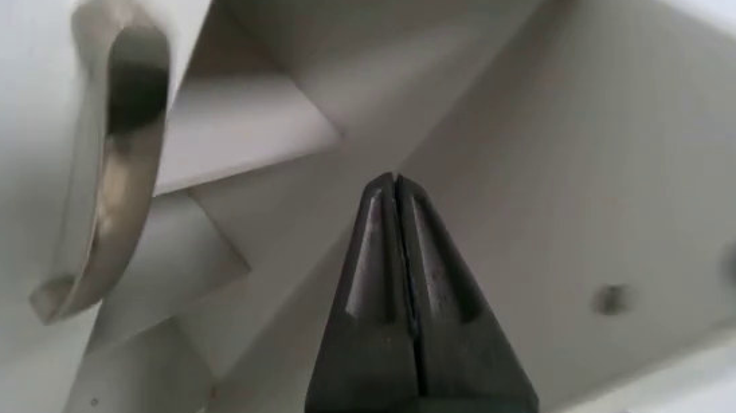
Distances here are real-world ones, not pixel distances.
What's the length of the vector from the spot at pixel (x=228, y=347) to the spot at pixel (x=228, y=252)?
5.5 inches.

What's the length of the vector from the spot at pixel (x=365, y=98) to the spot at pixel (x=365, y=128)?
1.0 inches.

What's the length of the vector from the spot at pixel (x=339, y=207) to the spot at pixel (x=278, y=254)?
4.1 inches.

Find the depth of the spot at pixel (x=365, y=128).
14.8 inches.

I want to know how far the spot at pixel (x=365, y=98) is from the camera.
14.5 inches.

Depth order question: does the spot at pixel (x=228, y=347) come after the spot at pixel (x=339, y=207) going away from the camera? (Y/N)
Y.

